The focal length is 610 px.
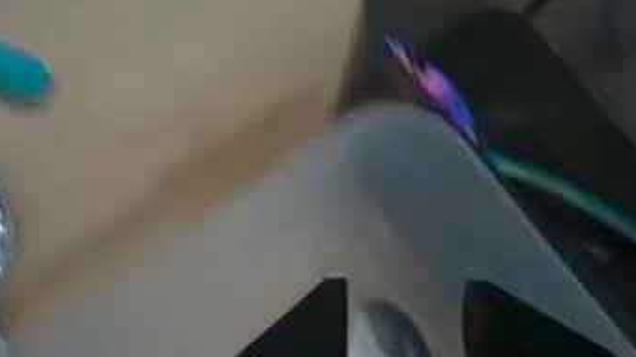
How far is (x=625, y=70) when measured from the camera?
0.259 meters

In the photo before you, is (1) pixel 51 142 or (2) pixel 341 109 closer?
(1) pixel 51 142

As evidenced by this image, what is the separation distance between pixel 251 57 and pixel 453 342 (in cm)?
14.1

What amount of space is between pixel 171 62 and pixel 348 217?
0.093 meters

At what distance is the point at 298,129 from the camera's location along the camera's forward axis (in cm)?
24.8

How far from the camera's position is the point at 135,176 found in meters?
0.226

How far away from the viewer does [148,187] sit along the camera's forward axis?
225mm

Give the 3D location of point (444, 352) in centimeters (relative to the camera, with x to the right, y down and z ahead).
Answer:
(4.8, 6.7, 22.6)

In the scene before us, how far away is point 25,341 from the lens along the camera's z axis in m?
0.198

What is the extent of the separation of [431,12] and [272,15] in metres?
0.069

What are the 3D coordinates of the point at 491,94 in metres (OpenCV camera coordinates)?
(0.080, -0.039, 0.277)

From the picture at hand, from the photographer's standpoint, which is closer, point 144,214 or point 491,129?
point 144,214

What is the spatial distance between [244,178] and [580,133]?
159mm

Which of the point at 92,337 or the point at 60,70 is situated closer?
the point at 92,337

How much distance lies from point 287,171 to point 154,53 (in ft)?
0.229

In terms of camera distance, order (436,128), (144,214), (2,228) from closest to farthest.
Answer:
(436,128) → (2,228) → (144,214)

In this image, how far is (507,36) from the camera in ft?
0.943

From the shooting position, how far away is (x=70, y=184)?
0.720ft

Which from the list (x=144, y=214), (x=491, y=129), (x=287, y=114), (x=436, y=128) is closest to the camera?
(x=436, y=128)

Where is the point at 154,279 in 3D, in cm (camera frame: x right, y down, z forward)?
(-5.7, 3.5, 21.4)

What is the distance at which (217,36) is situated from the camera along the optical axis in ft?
0.834

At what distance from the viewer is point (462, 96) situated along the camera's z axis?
271 millimetres

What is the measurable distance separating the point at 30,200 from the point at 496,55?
207 millimetres
